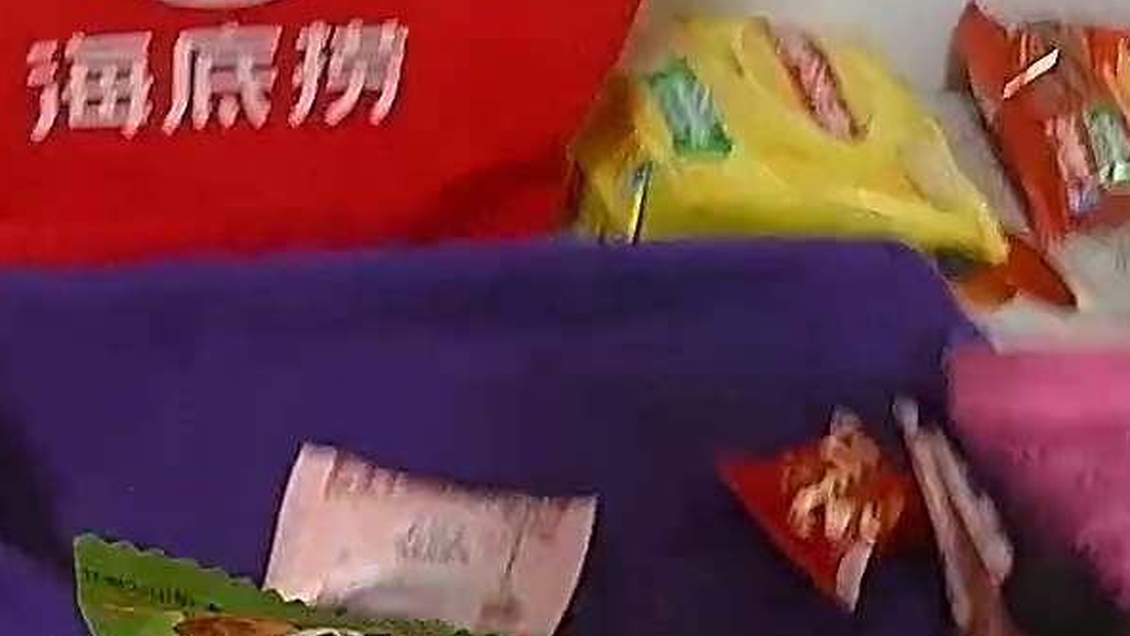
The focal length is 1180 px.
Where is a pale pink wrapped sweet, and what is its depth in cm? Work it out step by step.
Location: (424, 514)
Edge pixels: (279, 519), (578, 578)
Apparent size = √((578 − 279)² + (578 − 519)²) = 305 px
Physical size ≈ 7.5 cm
Distance = focal length × physical size ÷ apparent size = 1180 × 7.5 ÷ 305 = 29.0 cm
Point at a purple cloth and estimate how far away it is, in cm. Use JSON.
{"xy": [470, 371], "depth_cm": 33.9}
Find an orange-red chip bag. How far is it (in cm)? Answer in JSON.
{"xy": [1102, 113], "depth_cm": 47.9}
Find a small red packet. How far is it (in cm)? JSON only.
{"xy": [835, 503], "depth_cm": 31.4}
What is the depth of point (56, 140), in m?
0.275
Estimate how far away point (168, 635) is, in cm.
9.6
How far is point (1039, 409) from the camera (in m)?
0.206
